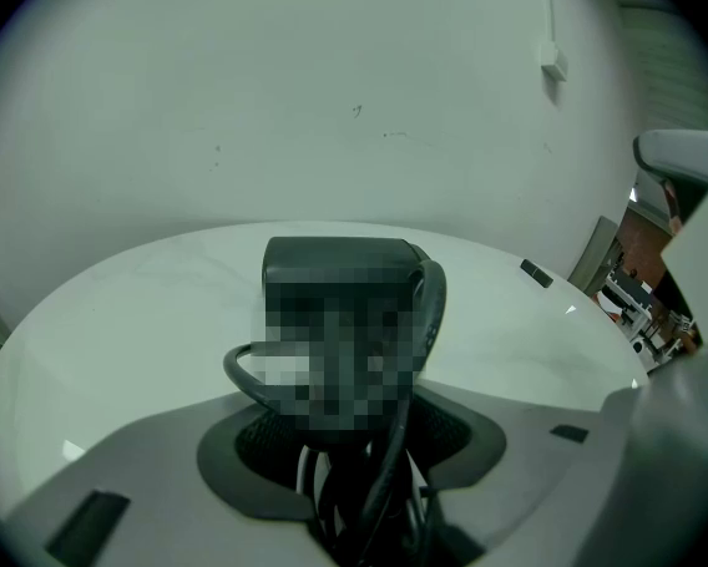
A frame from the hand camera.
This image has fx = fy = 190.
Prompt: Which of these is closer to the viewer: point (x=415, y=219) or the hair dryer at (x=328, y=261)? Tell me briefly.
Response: Closer: the hair dryer at (x=328, y=261)

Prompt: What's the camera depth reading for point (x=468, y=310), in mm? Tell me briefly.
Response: The depth is 201 mm.

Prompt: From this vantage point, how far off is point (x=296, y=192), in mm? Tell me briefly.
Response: Maybe 319 mm.

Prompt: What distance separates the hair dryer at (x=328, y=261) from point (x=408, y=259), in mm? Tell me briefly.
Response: Somewhere around 51 mm.

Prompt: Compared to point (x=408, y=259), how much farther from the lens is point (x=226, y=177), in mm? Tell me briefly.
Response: It's 151 mm deeper.

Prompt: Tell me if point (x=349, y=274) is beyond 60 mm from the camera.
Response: yes

